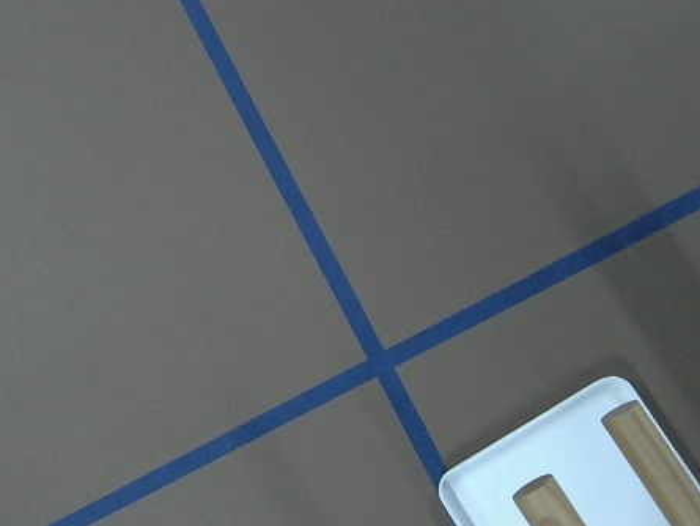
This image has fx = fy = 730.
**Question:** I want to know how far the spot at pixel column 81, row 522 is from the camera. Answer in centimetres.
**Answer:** around 37.9 cm

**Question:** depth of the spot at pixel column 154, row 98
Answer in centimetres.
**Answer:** around 40.6 cm

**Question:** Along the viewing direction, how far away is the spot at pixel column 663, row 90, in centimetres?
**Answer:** around 37.8 cm

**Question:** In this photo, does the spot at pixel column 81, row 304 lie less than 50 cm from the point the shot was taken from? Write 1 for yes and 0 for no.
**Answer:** 1

